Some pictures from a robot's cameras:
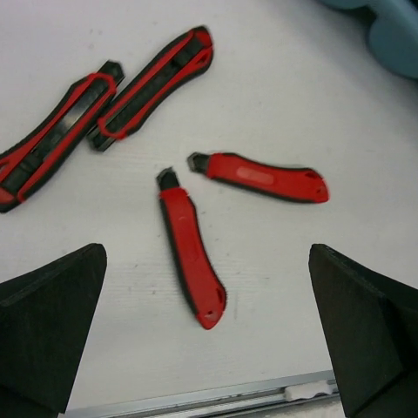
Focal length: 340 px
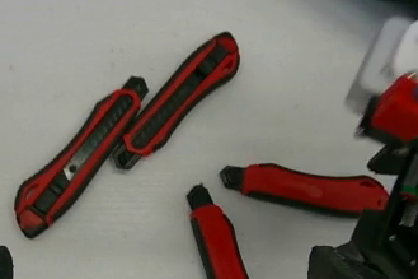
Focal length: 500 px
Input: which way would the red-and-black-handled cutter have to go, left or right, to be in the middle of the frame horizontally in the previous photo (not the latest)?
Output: right
